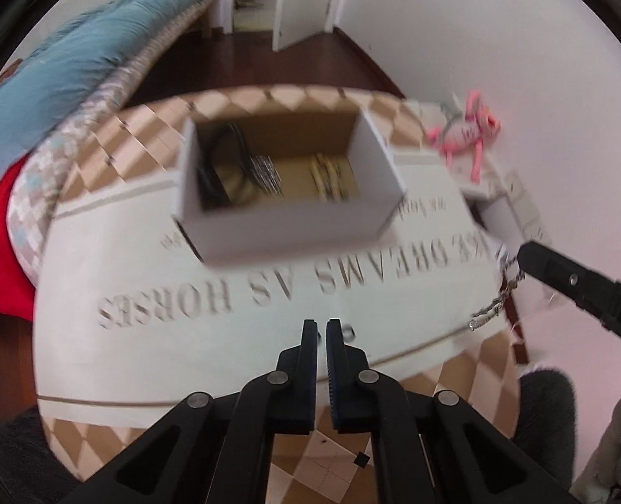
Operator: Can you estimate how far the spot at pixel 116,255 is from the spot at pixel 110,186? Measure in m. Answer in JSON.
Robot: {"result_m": 0.105}
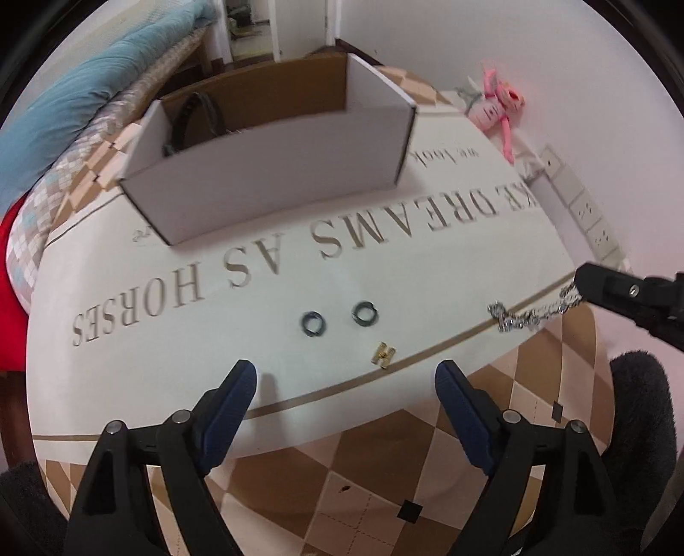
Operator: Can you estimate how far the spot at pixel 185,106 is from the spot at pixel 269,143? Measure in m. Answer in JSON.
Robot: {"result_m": 0.125}
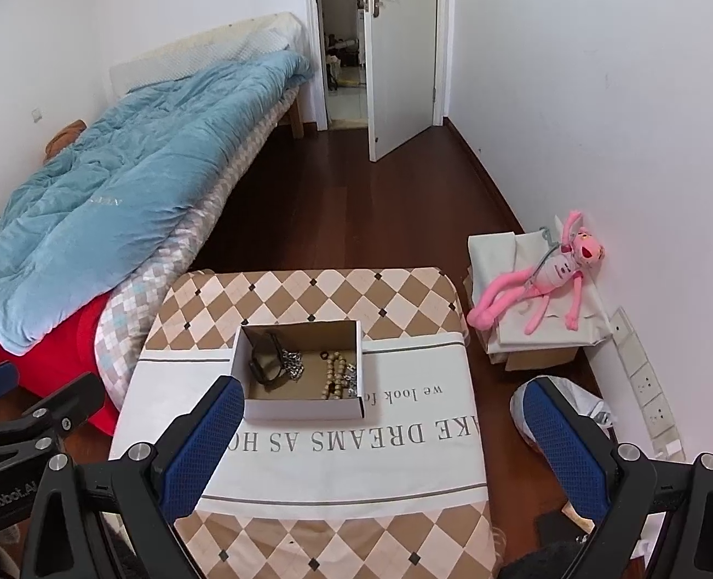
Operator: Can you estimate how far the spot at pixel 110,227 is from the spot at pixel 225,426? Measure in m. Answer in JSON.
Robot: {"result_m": 0.703}
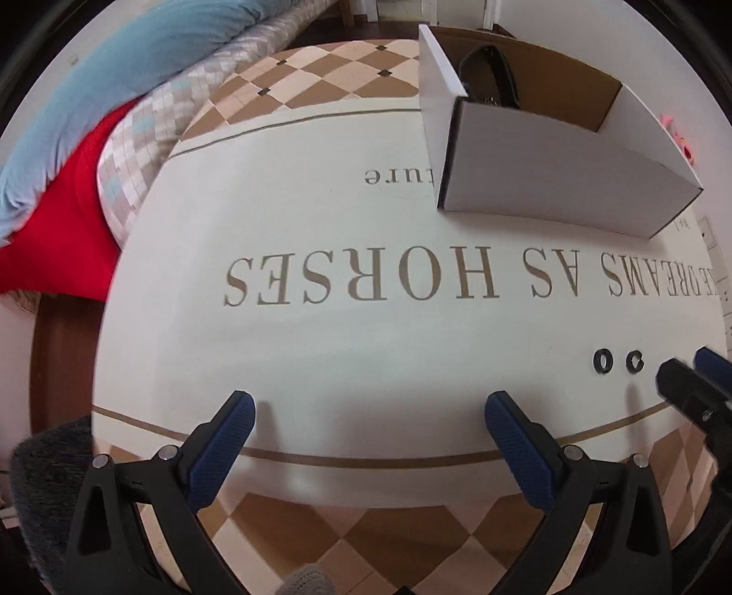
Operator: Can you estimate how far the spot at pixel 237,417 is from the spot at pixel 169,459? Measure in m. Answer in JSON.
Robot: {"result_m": 0.037}
